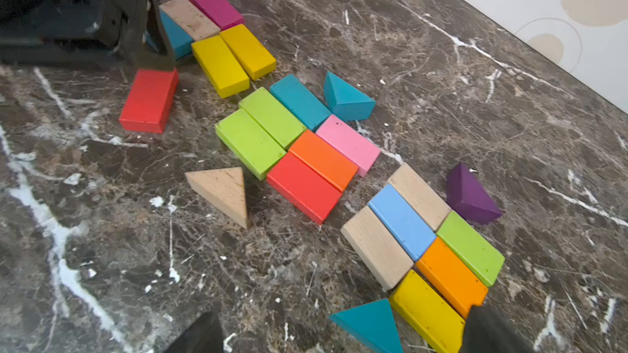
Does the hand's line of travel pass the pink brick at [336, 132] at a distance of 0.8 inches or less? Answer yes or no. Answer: No.
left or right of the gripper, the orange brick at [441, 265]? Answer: It's right for the orange brick at [441, 265].
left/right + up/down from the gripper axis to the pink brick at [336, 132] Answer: The alignment correction needed for the pink brick at [336, 132] in the gripper's own frame is 0.5 inches to the left and 1.3 inches down.
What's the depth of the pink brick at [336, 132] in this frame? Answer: Maybe 11.8 inches.
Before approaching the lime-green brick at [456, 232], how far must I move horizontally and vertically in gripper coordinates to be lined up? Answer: You'd move 3.8 inches to the right and 4.0 inches down.
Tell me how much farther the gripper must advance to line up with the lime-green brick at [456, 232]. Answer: About 6.1 inches, forward only.
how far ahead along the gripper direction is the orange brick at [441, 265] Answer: Roughly 5.1 inches ahead of the tips.
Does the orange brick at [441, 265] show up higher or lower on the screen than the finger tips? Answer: In the photo, the orange brick at [441, 265] appears higher than the finger tips.
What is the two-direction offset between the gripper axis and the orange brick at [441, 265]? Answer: In the end effector's frame, pointing the fingers straight at the orange brick at [441, 265] calls for a shift of 3.1 inches to the right and 4.4 inches down.
